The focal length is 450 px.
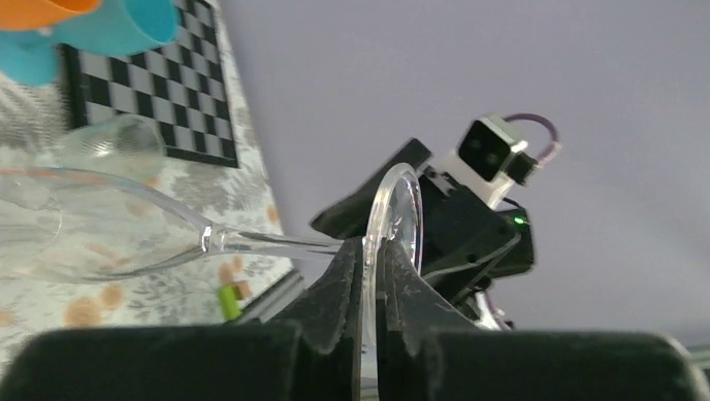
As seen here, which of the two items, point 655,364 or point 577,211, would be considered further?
point 577,211

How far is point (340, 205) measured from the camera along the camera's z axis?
0.304m

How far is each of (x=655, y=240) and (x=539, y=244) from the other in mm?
207

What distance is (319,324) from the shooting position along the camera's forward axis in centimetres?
7.8

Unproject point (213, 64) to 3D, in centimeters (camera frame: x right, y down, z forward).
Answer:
(-25.3, -24.4, 80.2)

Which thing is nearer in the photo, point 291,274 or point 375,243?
point 375,243

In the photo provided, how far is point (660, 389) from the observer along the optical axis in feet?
0.097

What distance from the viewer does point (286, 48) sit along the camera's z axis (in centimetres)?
91.3

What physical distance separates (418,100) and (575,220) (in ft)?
1.237

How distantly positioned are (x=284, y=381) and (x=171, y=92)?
71.5 cm

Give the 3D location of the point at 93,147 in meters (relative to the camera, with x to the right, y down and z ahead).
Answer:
(-0.285, -0.058, 0.497)

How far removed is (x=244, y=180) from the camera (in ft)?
2.787

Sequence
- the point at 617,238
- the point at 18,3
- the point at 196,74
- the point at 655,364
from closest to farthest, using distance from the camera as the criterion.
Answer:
the point at 655,364 < the point at 18,3 < the point at 196,74 < the point at 617,238

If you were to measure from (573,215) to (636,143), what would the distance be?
0.555ft

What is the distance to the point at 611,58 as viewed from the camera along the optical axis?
0.749 metres

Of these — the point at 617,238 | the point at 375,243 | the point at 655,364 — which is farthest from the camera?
the point at 617,238

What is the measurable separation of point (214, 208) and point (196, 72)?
0.228m

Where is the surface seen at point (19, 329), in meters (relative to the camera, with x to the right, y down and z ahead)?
(-0.309, 0.119, 0.427)

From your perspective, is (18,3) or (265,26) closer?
(18,3)

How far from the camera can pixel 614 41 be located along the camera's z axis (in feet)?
2.438

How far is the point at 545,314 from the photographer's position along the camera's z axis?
86.2 cm

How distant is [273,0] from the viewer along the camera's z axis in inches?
35.48

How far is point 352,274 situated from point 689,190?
0.881m
